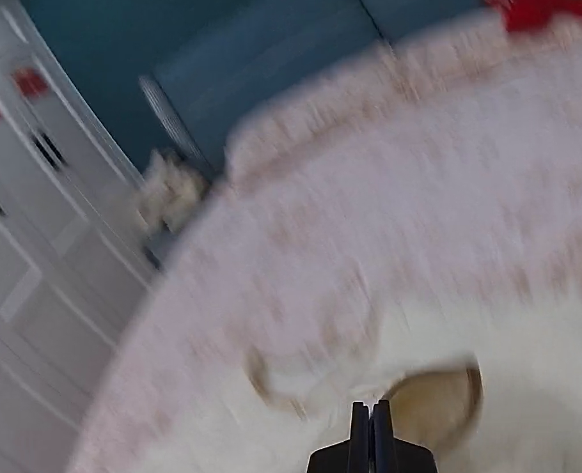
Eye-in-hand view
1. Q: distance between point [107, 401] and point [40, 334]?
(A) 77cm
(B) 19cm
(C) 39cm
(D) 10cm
A
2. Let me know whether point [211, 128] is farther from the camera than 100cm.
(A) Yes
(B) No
A
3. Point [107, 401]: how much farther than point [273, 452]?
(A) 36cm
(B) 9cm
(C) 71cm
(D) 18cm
A
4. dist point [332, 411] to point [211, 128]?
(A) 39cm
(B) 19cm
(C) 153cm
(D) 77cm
C
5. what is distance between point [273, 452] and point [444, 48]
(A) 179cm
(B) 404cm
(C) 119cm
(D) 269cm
C
